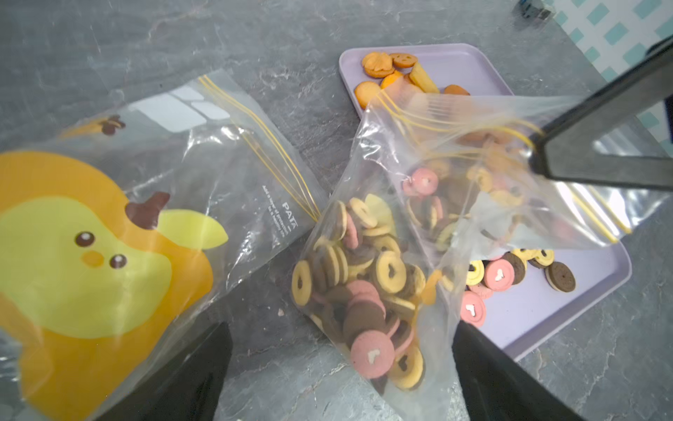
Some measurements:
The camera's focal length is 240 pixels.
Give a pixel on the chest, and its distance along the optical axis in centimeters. Not in view.
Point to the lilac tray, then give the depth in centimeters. 539,314, 22.7 cm
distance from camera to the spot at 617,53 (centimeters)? 42.3
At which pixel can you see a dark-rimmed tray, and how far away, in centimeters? Not found.
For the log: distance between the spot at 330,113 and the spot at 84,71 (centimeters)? 25.2
